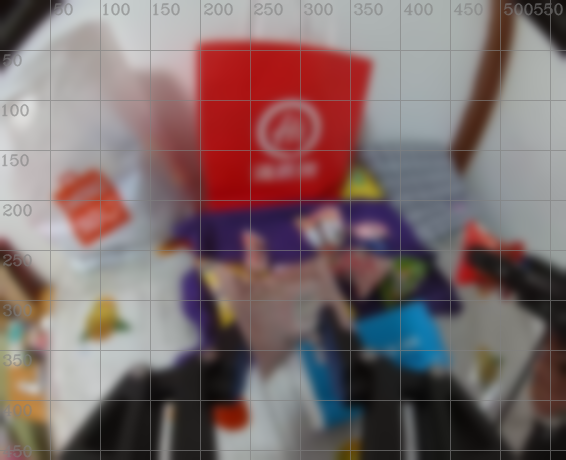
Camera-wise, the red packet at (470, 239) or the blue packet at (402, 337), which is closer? The red packet
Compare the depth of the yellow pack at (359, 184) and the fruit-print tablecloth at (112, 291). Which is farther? The yellow pack
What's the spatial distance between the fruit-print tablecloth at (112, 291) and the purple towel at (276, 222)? 10.5in
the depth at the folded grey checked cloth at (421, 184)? 17.7in
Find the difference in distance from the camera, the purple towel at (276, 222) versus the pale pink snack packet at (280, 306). 10.0in
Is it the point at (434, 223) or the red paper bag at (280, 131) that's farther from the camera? The point at (434, 223)
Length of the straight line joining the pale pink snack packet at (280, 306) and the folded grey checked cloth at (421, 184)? 19.0in
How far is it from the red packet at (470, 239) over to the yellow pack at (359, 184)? 10.9in
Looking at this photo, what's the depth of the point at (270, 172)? 12.8in
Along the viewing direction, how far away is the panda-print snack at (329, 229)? 12.2in
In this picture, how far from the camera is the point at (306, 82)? 9.6in
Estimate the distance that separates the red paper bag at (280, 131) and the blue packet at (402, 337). 10.8in
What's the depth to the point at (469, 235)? 6.0in
